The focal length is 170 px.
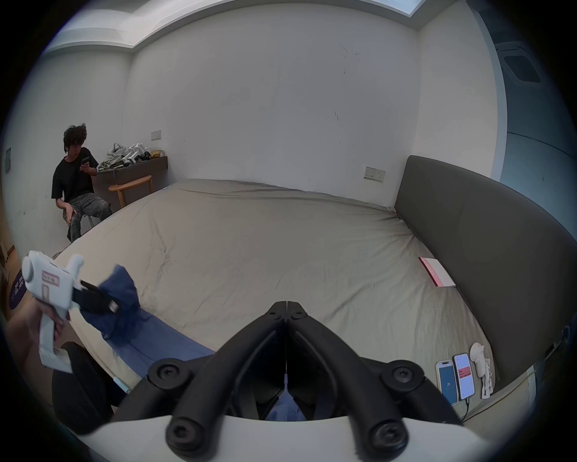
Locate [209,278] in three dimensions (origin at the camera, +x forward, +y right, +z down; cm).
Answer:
(48.9, -25.0, 14.8)

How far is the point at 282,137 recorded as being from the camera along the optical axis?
1.213m

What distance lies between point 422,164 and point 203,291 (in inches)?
55.73

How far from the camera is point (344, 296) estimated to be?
0.486 meters

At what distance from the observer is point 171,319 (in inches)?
13.25

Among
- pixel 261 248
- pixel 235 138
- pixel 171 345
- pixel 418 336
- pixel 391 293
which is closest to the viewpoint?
pixel 171 345

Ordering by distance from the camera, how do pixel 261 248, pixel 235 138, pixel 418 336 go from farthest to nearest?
1. pixel 235 138
2. pixel 261 248
3. pixel 418 336

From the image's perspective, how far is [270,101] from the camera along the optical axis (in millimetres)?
1081

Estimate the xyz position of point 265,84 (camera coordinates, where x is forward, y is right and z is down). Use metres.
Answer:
(1.009, -0.184, -1.157)

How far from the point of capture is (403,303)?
462 millimetres

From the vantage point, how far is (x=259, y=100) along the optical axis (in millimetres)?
1079

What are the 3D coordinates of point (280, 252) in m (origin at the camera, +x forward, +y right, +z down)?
(0.653, -0.031, 0.080)

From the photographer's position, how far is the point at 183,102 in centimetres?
110.6

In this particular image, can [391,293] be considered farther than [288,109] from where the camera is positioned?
No

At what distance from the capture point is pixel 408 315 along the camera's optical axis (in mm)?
417

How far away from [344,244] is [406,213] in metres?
0.735

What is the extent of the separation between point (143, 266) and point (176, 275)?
0.163 meters

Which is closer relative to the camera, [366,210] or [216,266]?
[216,266]

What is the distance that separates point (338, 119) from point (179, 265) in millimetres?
1363

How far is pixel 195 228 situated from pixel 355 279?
71.2 cm

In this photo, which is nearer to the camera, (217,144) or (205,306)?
(205,306)

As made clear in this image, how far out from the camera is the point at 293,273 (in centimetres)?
55.7

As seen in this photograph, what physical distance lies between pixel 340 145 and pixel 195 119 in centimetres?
129.8
